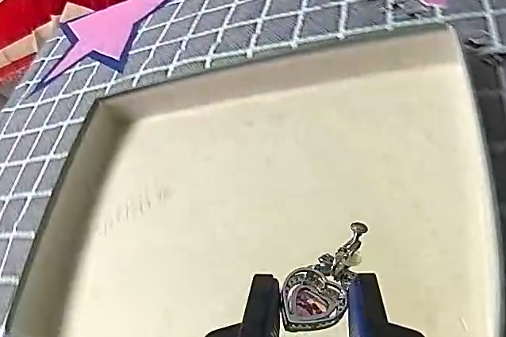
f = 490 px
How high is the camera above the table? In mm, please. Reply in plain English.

The camera is at 231 mm.

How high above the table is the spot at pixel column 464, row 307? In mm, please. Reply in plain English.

Its height is 0 mm.

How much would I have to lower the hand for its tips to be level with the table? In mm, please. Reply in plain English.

The tips are 112 mm up.

